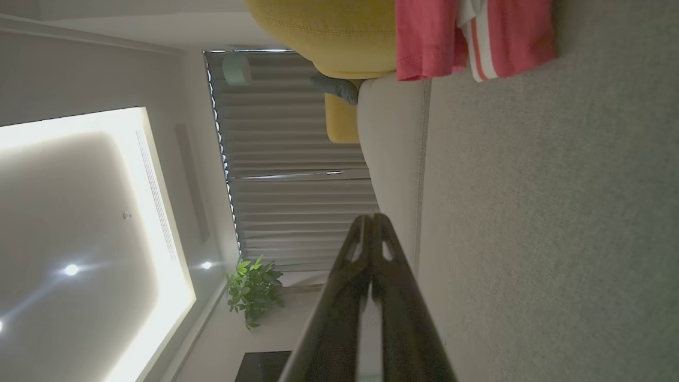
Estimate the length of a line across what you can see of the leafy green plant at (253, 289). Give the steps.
Actual size ≈ 73.5 cm
Edge pixels: (229, 308), (276, 271)
Apparent size = √((276 - 229)² + (308 - 271)²) = 60 px
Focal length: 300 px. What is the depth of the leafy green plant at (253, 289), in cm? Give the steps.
Depth = focal length × actual size / apparent size = 300 × 73.5 / 60 = 367.5 cm
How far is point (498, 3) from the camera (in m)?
0.149
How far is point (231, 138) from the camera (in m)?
3.721
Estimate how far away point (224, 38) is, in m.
2.488
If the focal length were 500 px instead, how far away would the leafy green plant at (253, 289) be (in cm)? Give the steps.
Depth = focal length × actual size / apparent size = 500 × 73.5 / 60 = 612.5 cm
